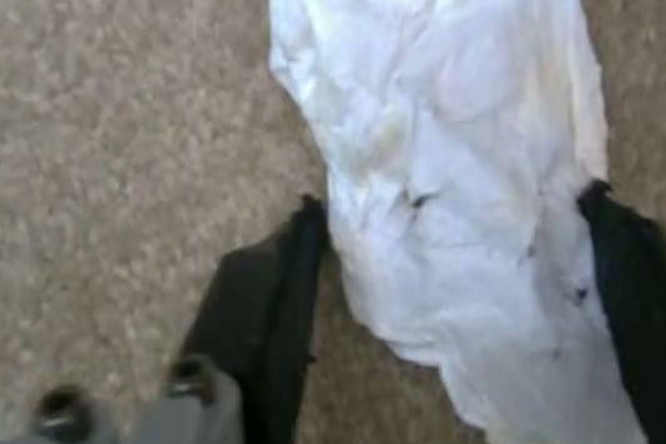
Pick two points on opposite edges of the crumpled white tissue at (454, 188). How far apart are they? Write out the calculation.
Physical size ≈ 5.7 cm
Opposite edges: (326, 211), (607, 161)
Apparent size = sqrt((607 - 326)^2 + (211 - 161)^2) = 285 px
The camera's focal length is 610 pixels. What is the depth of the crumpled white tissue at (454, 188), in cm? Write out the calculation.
Distance from the camera = focal length * physical size / apparent size = 610 * 5.7 / 285 = 12.2 cm
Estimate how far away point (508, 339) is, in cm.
11.1
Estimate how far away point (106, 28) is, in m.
0.145
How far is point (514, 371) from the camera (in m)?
0.110
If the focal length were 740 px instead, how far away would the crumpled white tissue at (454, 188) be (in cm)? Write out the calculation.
Distance from the camera = focal length * physical size / apparent size = 740 * 5.7 / 285 = 14.8 cm
